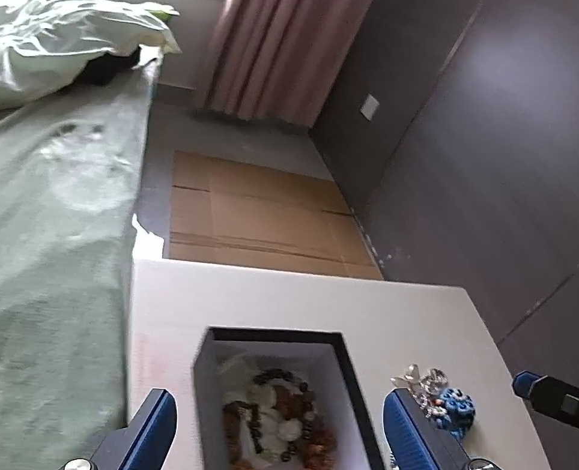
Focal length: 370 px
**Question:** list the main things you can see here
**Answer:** white table, open box with beads, small trinkets, blue item, green bedding, cardboard, curtain, dark wall panel

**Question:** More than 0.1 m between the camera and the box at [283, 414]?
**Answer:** yep

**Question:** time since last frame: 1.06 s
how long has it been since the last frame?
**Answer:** it's been 1.06 s since the last frame.

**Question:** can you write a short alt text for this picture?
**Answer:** an open box of beads and other small bits sits on a white table next to a bed with green bedding.

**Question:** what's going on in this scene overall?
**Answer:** it's a view of a room from a gripper, with its dark fingers showing at the bottom edge. a white table holds an open box with beads and small trinkets in it, and a few shiny bits and a blue item lie beside it. there's green bedding on the left, flattened cardboard on the floor and a pinkish curtain at the back.

